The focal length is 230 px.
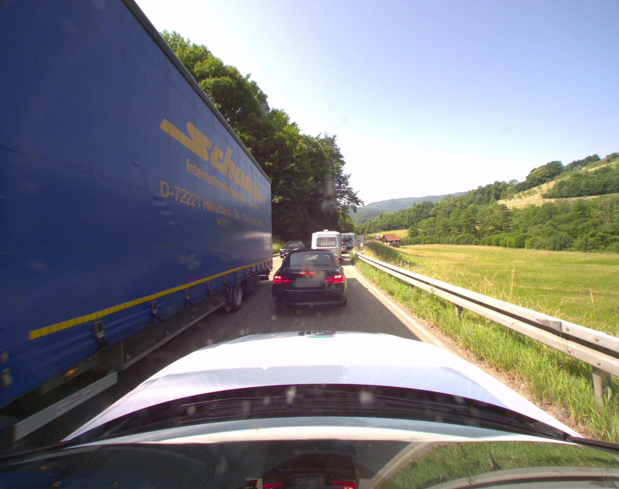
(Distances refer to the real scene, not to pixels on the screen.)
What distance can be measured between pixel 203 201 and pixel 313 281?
2.53 m

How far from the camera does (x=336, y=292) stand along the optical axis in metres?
4.78

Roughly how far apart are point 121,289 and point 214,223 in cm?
210

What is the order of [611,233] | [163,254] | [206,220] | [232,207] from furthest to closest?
1. [611,233]
2. [232,207]
3. [206,220]
4. [163,254]

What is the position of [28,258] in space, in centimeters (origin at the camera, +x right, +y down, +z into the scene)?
(-227, 12, 184)

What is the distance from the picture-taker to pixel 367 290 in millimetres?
7307

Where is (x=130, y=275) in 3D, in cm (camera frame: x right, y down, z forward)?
(-177, 31, 223)

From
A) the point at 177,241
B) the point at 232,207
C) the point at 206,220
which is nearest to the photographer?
the point at 177,241

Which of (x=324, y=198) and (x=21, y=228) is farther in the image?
(x=324, y=198)

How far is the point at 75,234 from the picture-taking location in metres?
1.77

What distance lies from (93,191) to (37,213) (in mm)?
456

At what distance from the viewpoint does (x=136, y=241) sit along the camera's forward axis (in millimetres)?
2332

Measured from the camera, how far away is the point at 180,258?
3.04 m

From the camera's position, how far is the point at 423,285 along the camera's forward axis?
504cm

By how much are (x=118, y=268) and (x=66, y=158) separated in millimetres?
950

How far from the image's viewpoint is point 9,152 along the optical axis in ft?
6.04

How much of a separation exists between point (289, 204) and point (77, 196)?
33292 mm

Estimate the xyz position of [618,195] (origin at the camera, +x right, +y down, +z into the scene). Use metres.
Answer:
(90.15, -14.01, 68.56)

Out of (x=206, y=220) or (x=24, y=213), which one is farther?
(x=206, y=220)

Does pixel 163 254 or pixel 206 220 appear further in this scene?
pixel 206 220

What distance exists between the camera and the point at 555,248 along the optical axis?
237ft

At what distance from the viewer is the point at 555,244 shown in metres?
71.9

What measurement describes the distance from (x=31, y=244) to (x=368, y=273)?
8.94 m
